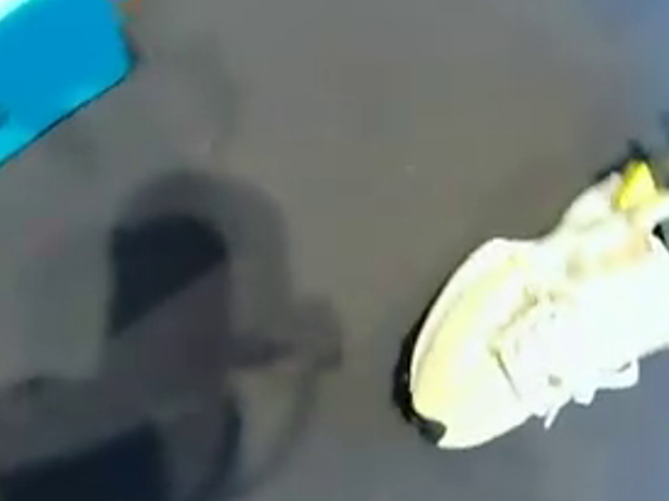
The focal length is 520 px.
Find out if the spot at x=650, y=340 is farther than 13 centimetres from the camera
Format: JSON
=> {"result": true}
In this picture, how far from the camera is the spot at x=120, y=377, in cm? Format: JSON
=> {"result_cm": 30.9}
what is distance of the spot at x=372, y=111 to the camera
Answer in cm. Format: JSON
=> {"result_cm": 36.0}
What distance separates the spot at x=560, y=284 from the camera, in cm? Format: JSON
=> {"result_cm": 30.9}
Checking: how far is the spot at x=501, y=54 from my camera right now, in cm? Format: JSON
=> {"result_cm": 39.1}
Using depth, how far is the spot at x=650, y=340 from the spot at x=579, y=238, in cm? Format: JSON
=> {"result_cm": 8.6}
